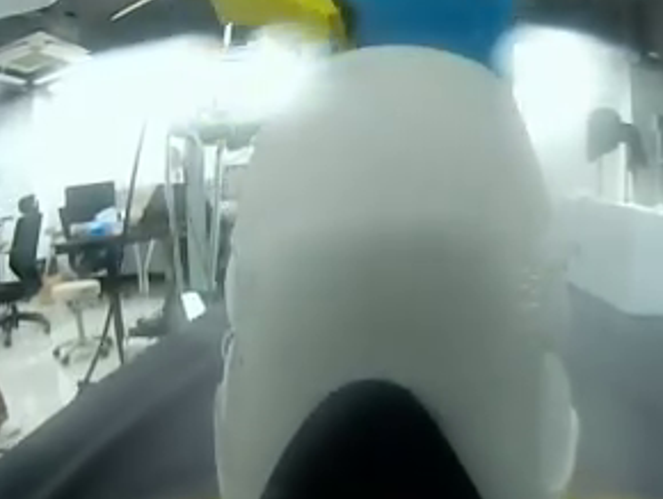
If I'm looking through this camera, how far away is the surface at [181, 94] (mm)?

4329 mm

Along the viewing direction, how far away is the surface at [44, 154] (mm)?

4485 mm

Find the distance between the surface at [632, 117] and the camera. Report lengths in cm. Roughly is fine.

433 cm

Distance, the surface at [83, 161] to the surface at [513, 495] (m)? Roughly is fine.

5.21 m

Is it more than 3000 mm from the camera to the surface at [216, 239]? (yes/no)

no

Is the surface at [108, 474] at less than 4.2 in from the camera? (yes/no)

no

